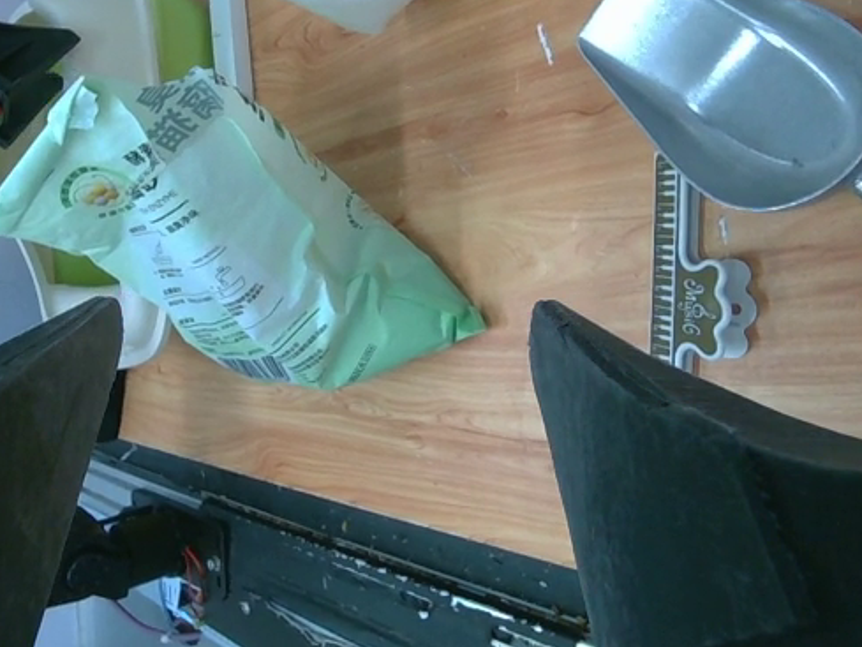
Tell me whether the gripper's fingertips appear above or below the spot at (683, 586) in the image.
above

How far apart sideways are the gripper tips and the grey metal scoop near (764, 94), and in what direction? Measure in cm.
right 18.8 cm

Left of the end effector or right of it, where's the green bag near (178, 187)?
left

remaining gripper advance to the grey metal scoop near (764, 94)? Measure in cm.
around 15.8 cm

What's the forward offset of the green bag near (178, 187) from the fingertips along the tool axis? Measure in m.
around 0.153 m

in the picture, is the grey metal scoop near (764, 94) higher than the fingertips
yes

